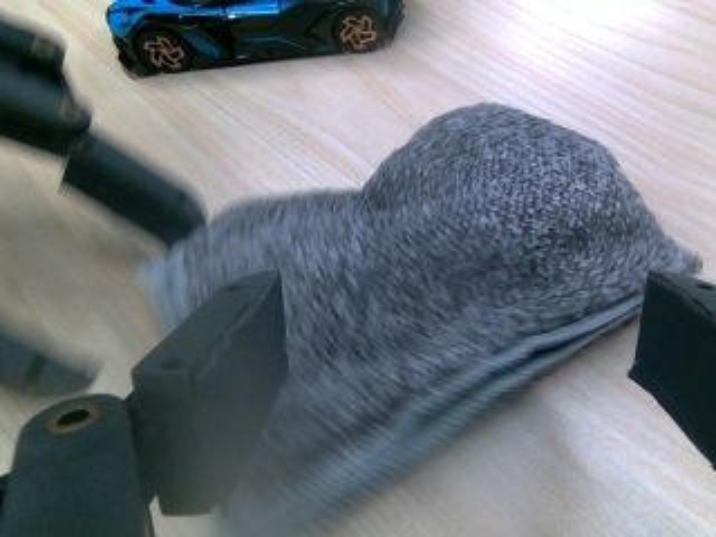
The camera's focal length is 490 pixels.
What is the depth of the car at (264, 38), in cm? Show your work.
Real size: about 12.5 cm
Edges: (112, 38), (392, 38)
Apparent size = 392 - 112 = 280 px
Depth = focal length * real size / apparent size = 490 * 12.5 / 280 = 21.9 cm
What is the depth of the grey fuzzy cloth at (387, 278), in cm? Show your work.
Real size: about 8.3 cm
Edges: (330, 193), (478, 414)
Apparent size = sqrt((478 - 330)^2 + (414 - 193)^2) = 266 px
Depth = focal length * real size / apparent size = 490 * 8.3 / 266 = 15.3 cm
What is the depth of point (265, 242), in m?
0.142
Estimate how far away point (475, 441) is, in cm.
13.7
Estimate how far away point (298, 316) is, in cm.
12.9
